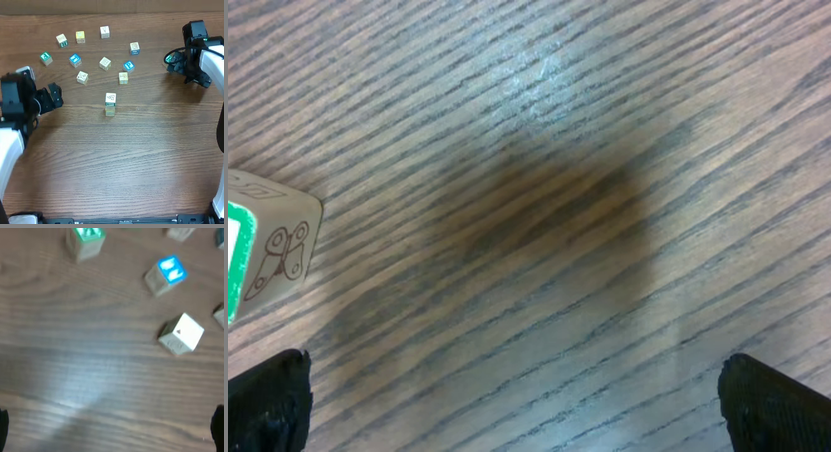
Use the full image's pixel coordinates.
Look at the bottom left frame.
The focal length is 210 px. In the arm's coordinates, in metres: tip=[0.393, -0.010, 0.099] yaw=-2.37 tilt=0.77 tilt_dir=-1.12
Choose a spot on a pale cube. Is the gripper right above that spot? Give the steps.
Pale cube: at (182, 333)
Where the gripper would land: (67, 408)
Offset right in the image ≈ 0.113 m
Offset up in the image ≈ 0.076 m
Image right, in the arm's axes = (cos(yaw), sin(yaw)) = (cos(-2.37), sin(-2.37)) = (-0.717, -0.697)
Image up, in the arm's axes = (-sin(yaw), cos(yaw)) = (0.697, -0.717)
Move = offset right × image right + offset up × image up = 0.113 × (-0.717, -0.697) + 0.076 × (0.697, -0.717) = (-0.028, -0.133) m
Target = tip + move = (0.393, -0.010) + (-0.028, -0.133) = (0.365, -0.143) m
Length of the move = √((-0.028)² + (-0.133)²) = 0.136 m
Lined up (within 0.02 m)? 0.136 ≥ 0.02, so no
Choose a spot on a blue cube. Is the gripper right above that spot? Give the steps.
Blue cube: at (166, 274)
Where the gripper would land: (67, 408)
Offset right in the image ≈ 0.098 m
Offset up in the image ≈ 0.144 m
Image right, in the arm's axes = (cos(yaw), sin(yaw)) = (cos(-2.37), sin(-2.37)) = (-0.717, -0.697)
Image up, in the arm's axes = (-sin(yaw), cos(yaw)) = (0.697, -0.717)
Move = offset right × image right + offset up × image up = 0.098 × (-0.717, -0.697) + 0.144 × (0.697, -0.717) = (0.030, -0.172) m
Target = tip + move = (0.393, -0.010) + (0.030, -0.172) = (0.423, -0.182) m
Length of the move = √(0.030² + (-0.172)²) = 0.175 m
Lined up (within 0.02 m)? 0.175 ≥ 0.02, so no
